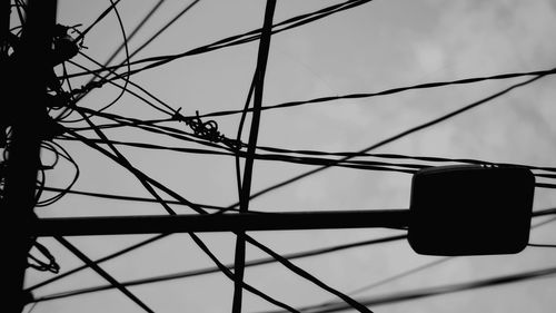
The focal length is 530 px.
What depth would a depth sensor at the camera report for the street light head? 1.90 metres.
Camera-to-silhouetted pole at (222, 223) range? 1.92 metres.
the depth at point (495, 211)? 1.89 metres.
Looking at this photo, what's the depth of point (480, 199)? 1.90 metres.
